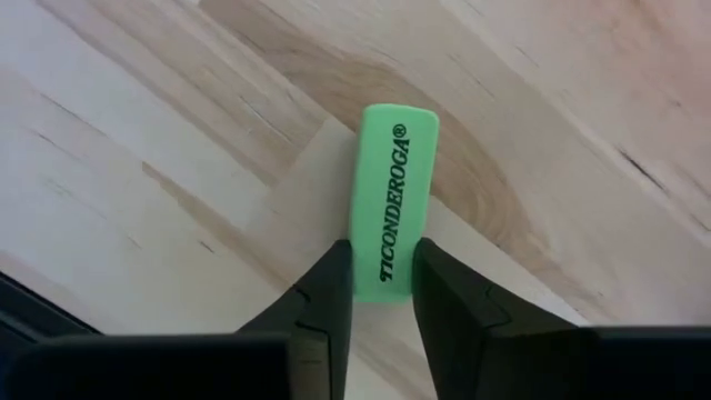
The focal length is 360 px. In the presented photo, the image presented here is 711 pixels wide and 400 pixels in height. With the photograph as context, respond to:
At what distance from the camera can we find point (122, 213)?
0.349 feet

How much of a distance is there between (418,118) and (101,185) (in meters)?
0.092

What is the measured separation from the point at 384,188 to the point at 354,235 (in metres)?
0.015

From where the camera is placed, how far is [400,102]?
0.105 meters

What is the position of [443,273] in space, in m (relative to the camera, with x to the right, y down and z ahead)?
(0.021, 0.018, 0.084)

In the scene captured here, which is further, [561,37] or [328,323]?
[561,37]

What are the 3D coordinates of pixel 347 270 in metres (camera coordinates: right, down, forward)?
(-0.002, 0.017, 0.086)

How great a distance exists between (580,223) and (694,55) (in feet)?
0.194

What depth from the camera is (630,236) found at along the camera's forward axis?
4.57 inches

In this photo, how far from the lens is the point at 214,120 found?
0.339 feet

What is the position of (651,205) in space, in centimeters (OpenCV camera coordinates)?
(9.5, 0.2, 11.5)

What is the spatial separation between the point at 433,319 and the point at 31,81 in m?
0.125

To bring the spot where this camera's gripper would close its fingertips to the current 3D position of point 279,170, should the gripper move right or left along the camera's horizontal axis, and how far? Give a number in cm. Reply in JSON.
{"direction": "left", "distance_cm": 3.2}

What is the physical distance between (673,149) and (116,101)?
0.548ft

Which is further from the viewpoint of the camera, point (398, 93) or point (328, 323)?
point (398, 93)

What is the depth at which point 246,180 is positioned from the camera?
0.107 metres

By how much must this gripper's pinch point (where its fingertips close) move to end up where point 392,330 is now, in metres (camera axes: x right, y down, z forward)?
(0.002, 0.025, 0.009)

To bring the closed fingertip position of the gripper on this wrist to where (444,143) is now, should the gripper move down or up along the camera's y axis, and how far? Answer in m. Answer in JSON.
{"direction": "up", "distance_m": 0.035}

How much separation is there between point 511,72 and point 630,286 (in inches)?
3.21

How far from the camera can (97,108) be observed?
101mm

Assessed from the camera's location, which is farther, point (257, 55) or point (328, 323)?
point (257, 55)

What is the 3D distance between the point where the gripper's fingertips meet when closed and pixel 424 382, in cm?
4.8

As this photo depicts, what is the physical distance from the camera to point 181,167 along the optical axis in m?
0.105

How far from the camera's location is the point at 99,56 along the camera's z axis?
3.87 inches

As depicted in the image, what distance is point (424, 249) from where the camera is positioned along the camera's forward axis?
0.100 m
